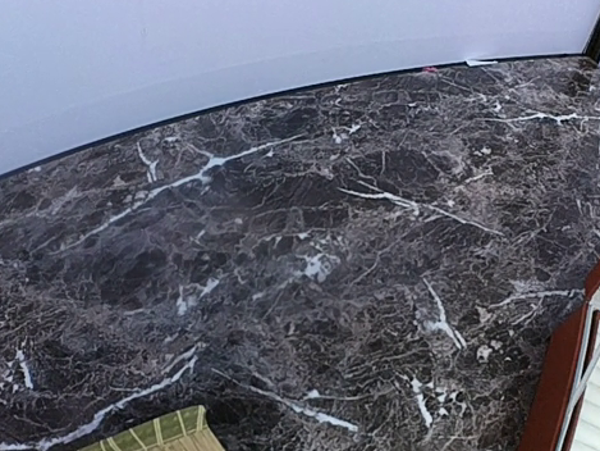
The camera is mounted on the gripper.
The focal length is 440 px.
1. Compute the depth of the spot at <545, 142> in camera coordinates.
50.4 centimetres
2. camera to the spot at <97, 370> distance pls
30.7 centimetres
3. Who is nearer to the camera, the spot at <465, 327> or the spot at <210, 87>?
The spot at <465, 327>
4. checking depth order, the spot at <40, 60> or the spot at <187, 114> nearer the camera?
The spot at <40, 60>
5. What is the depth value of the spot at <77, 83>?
43.0 centimetres
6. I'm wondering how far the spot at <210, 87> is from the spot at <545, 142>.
43.0 centimetres
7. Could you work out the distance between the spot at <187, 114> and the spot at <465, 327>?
39.8 centimetres
